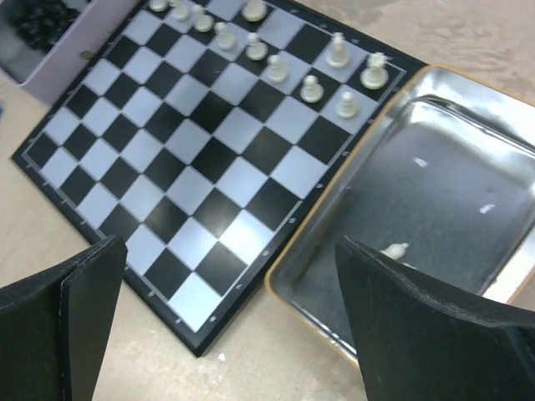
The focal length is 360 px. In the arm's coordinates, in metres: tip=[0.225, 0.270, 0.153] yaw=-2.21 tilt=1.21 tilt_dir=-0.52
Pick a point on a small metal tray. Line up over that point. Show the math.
Small metal tray: pixel (456, 181)
Where the gripper would land: (276, 271)
Offset right in the image ≈ 0.126 m
Offset up in the image ≈ 0.064 m
Image right, in the arm's axes = (cos(yaw), sin(yaw)) = (cos(-2.21), sin(-2.21)) = (-0.597, -0.803)
Image up, in the arm's axes = (-sin(yaw), cos(yaw)) = (0.803, -0.597)
Move = offset right * image right + offset up * image up = 0.126 * (-0.597, -0.803) + 0.064 * (0.803, -0.597) = (-0.024, -0.139) m
Goal = tip + move = (0.225, 0.270) + (-0.024, -0.139) = (0.201, 0.131) m
Length of the move = sqrt((-0.024)^2 + (-0.139)^2) = 0.141 m
Already lined up (within 0.02 m)? 0.141 >= 0.02, so no
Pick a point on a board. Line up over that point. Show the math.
Board: pixel (180, 154)
Where the gripper would land: (276, 271)
Offset right in the image ≈ -0.083 m
Offset up in the image ≈ 0.105 m
Image right, in the arm's axes = (cos(yaw), sin(yaw)) = (cos(-2.21), sin(-2.21)) = (-0.597, -0.803)
Image up, in the arm's axes = (-sin(yaw), cos(yaw)) = (0.803, -0.597)
Move = offset right * image right + offset up * image up = -0.083 * (-0.597, -0.803) + 0.105 * (0.803, -0.597) = (0.134, 0.004) m
Goal = tip + move = (0.225, 0.270) + (0.134, 0.004) = (0.359, 0.274) m
Length of the move = sqrt(0.134^2 + 0.004^2) = 0.134 m
Already lined up (within 0.02 m)? 0.134 >= 0.02, so no
